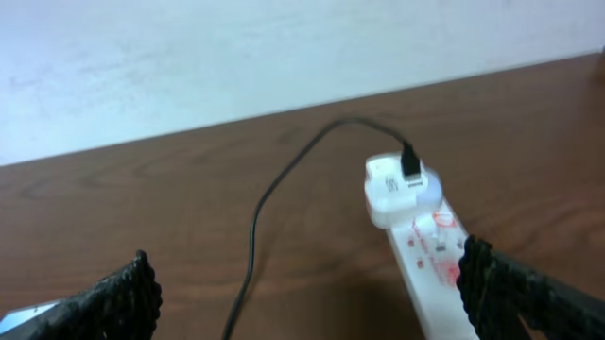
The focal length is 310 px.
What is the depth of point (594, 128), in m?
0.379
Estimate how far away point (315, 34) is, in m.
0.482
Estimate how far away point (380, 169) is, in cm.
34.8
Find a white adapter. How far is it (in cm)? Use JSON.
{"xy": [408, 207], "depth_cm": 27.6}
